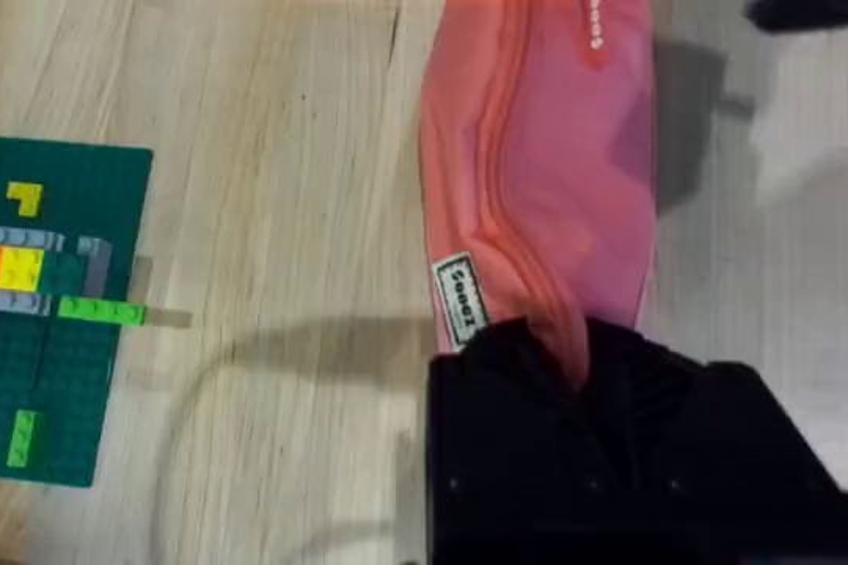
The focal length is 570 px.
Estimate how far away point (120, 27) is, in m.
0.296
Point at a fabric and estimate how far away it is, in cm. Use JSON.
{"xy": [537, 94], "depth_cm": 20.0}
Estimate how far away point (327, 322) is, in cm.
26.6
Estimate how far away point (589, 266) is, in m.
0.197
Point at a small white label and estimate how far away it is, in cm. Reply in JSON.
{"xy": [454, 272], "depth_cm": 19.8}
